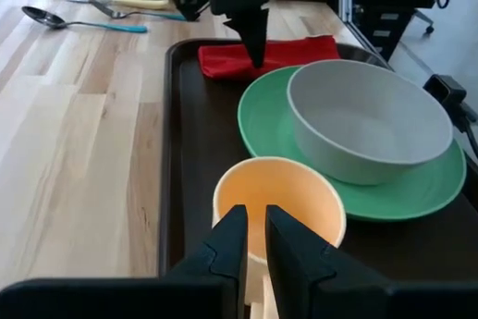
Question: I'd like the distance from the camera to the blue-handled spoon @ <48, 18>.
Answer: Around 50.6 centimetres.

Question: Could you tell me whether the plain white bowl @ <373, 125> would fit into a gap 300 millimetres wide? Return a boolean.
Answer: True

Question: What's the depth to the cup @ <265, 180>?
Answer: Close to 23.4 centimetres.

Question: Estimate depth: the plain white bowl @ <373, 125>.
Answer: I'd say 38.2 centimetres.

